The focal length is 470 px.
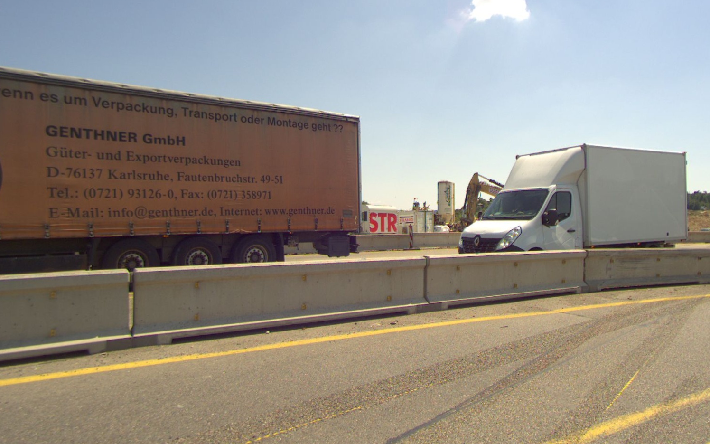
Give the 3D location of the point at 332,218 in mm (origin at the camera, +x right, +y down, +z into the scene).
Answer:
(-581, -85, 12098)

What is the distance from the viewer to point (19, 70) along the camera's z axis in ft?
27.5

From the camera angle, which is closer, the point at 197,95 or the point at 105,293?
the point at 105,293

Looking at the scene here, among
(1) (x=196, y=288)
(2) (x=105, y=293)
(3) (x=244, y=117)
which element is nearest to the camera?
(2) (x=105, y=293)

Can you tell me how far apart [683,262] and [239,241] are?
10.2 meters

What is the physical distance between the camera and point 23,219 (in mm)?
8394

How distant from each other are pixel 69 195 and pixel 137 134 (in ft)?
5.57

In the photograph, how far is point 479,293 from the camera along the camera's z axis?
7.69 metres

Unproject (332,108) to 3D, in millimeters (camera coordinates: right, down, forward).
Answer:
(-578, -2827, 12084)

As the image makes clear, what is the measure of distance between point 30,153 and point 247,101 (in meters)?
4.38

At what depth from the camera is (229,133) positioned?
1059cm

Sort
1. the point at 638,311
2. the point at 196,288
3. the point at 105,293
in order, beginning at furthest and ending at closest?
the point at 638,311
the point at 196,288
the point at 105,293

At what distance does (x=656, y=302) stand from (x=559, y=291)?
1543 mm

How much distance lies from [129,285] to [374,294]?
3.18 metres

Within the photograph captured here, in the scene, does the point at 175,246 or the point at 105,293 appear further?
the point at 175,246

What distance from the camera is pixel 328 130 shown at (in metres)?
12.0

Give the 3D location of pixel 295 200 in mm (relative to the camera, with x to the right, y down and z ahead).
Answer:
(-1447, -518, 11475)

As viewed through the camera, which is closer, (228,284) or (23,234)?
(228,284)

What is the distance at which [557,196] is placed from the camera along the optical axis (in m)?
10.7

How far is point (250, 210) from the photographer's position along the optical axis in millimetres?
10820

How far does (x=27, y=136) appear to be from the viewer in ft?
27.7

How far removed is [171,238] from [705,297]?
33.7 ft

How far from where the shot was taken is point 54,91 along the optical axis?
871 cm
